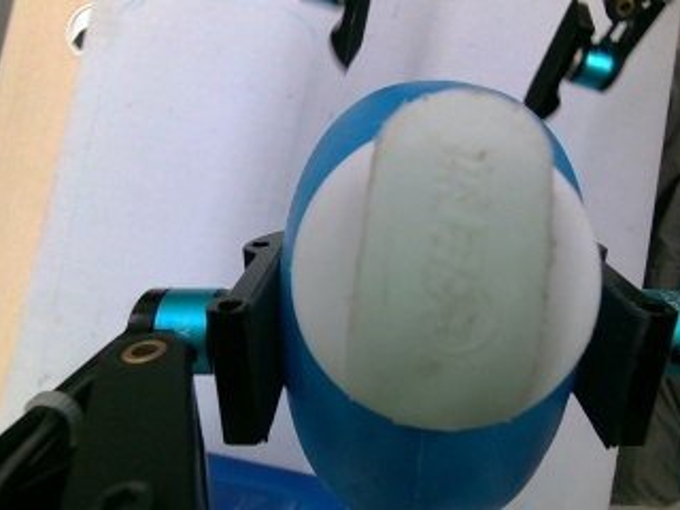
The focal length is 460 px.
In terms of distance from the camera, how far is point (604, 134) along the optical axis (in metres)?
0.364

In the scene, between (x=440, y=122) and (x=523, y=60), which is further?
(x=523, y=60)

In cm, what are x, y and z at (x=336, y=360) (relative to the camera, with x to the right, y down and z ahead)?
(0.0, 1.6, 6.9)

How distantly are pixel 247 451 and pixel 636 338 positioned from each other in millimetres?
360

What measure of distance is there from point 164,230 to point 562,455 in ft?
1.223

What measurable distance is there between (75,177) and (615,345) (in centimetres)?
44.2

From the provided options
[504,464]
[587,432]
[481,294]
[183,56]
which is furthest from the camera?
[183,56]

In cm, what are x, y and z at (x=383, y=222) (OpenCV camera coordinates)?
(0.6, -0.5, 6.3)

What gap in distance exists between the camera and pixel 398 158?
0.208ft

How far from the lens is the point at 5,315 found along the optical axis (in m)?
0.433

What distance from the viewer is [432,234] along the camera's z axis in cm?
6.2

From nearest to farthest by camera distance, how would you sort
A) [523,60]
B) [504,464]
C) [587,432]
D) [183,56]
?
[504,464], [587,432], [523,60], [183,56]

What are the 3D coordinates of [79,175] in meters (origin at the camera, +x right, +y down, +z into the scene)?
(-0.222, -0.068, 0.414)

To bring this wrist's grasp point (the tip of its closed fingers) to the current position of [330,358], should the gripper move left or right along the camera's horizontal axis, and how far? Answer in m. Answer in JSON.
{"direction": "left", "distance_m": 0.020}

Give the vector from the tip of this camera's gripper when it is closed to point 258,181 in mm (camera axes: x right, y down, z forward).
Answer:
(-87, -69, 283)

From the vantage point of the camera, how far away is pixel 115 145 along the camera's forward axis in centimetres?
41.2

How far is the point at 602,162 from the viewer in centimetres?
36.3

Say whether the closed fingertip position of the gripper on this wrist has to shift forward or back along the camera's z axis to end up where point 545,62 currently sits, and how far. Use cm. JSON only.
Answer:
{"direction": "forward", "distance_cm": 5.3}

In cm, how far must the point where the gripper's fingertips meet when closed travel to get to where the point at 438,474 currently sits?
4.5

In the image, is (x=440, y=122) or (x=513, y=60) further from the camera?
(x=513, y=60)

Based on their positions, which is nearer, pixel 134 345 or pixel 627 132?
pixel 134 345

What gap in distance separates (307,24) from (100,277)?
10.94 inches

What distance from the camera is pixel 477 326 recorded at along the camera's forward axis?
6.3 cm

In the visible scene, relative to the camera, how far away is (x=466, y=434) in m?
0.077

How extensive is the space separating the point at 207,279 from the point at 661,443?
41.8 cm

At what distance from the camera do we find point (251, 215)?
1.291 feet
